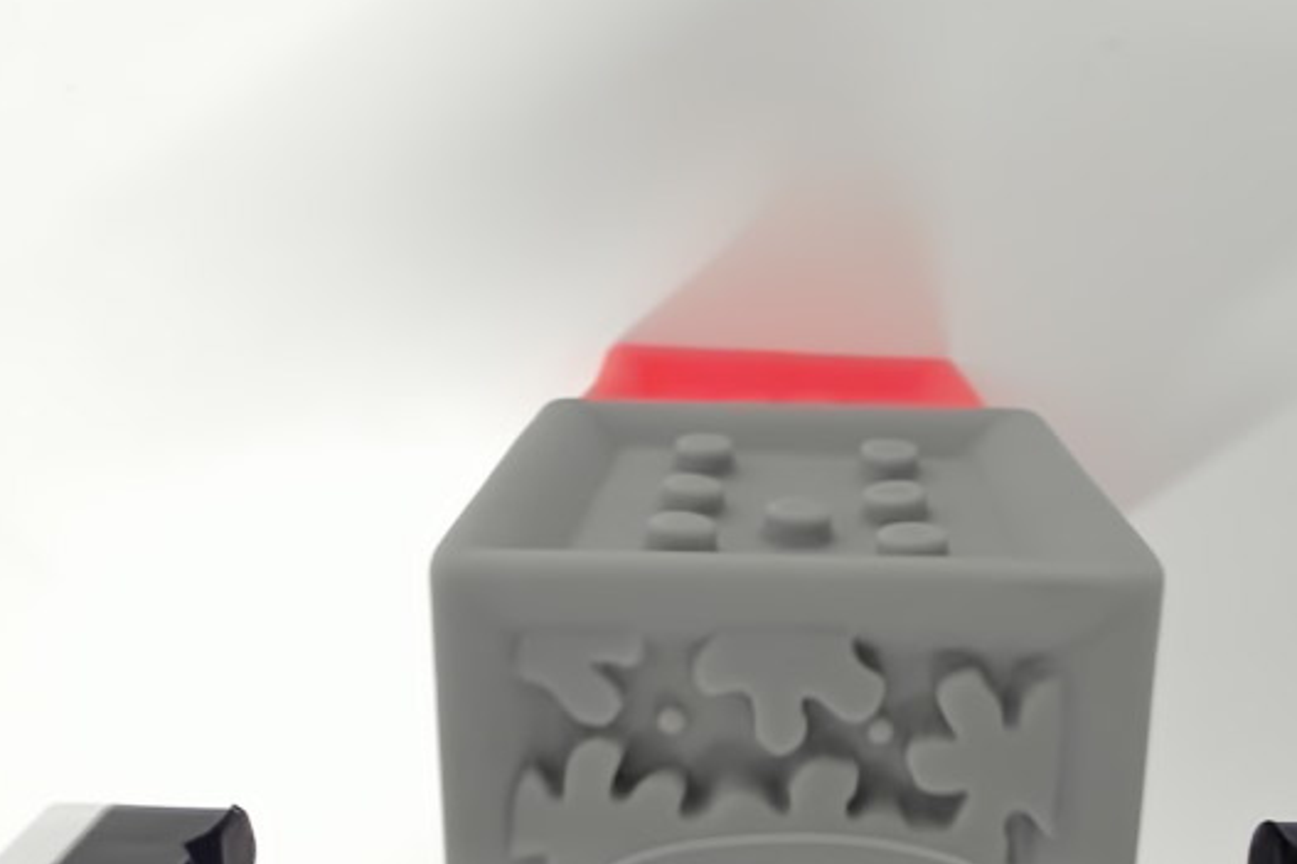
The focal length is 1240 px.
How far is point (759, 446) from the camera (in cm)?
13.7
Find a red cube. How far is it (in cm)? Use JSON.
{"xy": [781, 377], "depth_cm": 18.5}
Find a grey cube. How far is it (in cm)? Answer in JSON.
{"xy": [793, 761], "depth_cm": 10.2}
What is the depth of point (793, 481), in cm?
12.6
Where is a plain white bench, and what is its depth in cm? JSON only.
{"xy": [239, 294], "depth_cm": 19.3}
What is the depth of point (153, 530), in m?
0.20
